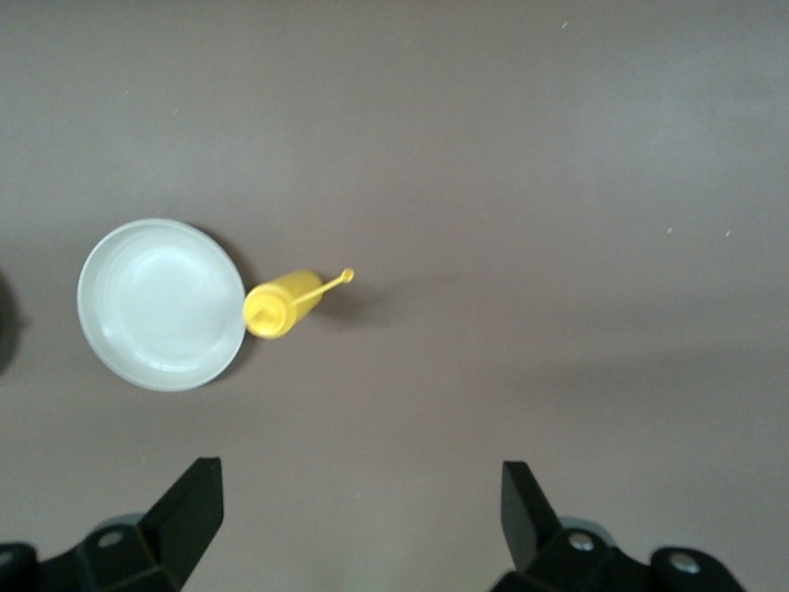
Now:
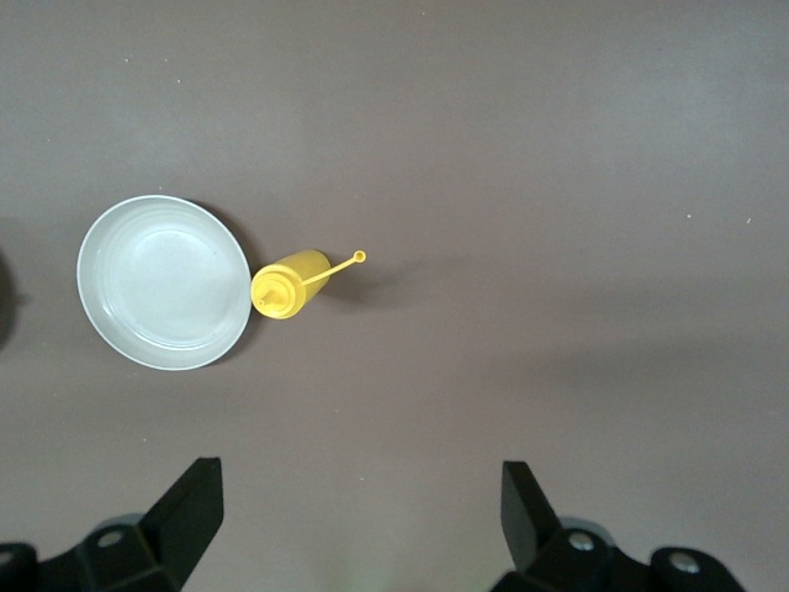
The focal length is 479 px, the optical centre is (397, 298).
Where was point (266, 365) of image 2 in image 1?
[262, 383]
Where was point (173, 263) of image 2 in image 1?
[170, 285]
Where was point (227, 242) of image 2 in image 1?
[222, 264]
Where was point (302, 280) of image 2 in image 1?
[293, 299]
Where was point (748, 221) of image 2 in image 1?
[727, 234]
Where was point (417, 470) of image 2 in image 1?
[412, 485]
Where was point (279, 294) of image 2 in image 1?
[270, 313]
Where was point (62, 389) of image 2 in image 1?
[62, 410]
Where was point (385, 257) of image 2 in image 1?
[376, 275]
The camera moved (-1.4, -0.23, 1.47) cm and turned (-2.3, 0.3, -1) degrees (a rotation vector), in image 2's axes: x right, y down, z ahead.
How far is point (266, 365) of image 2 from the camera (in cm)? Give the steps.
Match in image 1: (262, 383)
Lens distortion: small
Without the rotation = (262, 383) rotated by (2.3, -0.3, 1) degrees = (259, 361)
Disparity in x = 259 − 266 = -7 px, too small to triangulate
Estimated depth ≈ 57.1 cm
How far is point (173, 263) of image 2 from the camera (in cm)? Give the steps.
Match in image 1: (170, 285)
Lens distortion: small
Without the rotation = (170, 285) rotated by (2.3, -0.3, 1) degrees = (167, 262)
Disparity in x = 167 − 173 = -6 px, too small to triangulate
Estimated depth ≈ 54.3 cm
